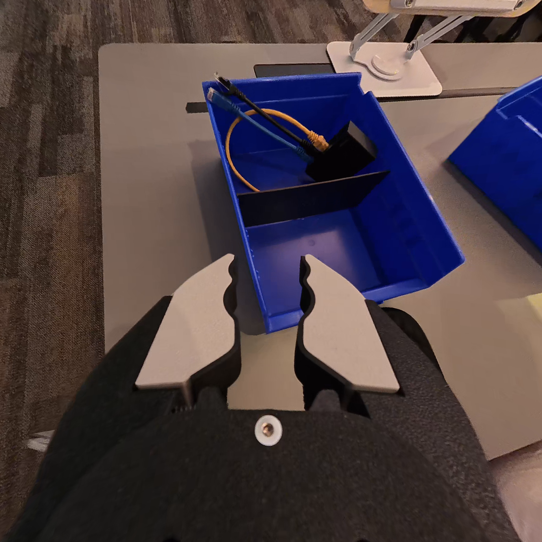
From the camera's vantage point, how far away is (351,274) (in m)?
0.322

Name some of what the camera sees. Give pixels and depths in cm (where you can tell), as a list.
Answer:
- yellow cord [228, 145]
- black cord [270, 117]
- black divider [308, 199]: 29.5 cm
- grey table [152, 205]: 32.1 cm
- black switch [343, 158]: 30.0 cm
- blue bin [410, 223]: 27.5 cm

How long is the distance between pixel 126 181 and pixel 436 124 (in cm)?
56.9

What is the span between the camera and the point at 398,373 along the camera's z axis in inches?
2.59

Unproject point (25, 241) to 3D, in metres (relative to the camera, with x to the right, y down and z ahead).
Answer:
(-1.082, -0.131, 1.001)

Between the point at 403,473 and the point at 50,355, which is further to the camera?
the point at 50,355

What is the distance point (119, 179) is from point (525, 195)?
0.612m

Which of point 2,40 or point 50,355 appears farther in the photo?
point 2,40

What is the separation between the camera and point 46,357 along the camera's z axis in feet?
2.860

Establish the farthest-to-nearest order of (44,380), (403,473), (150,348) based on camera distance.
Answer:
(44,380) > (150,348) > (403,473)

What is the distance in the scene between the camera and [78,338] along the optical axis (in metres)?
0.902

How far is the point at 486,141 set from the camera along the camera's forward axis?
0.362 meters

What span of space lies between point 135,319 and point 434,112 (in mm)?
645

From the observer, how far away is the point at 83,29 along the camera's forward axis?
1469 mm

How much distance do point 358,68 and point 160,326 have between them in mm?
622

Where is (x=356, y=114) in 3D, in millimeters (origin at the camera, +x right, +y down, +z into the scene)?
(121, -220, 320)

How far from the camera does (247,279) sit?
0.303 m

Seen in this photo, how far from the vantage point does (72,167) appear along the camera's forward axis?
1142mm
